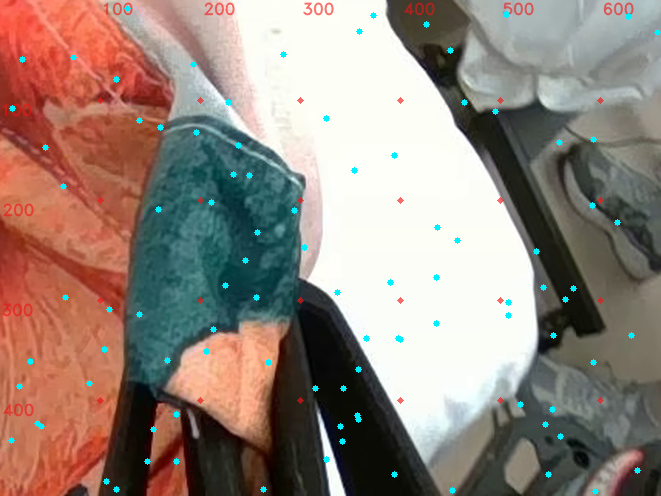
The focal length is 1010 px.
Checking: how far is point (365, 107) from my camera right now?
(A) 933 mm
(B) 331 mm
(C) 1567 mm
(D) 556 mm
(D)

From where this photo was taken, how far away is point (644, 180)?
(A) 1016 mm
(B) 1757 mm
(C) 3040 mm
(B)

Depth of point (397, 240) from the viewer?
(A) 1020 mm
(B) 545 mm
(B)

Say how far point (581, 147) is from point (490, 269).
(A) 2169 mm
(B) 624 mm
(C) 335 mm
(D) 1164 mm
(D)

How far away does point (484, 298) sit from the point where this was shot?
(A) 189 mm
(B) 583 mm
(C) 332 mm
(B)

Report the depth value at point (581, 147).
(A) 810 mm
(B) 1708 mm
(B)

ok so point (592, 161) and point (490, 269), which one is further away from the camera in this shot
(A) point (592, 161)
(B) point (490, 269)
(A)

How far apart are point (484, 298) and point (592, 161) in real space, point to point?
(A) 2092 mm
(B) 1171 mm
(B)

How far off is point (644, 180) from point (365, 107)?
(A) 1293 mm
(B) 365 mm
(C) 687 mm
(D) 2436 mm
(A)

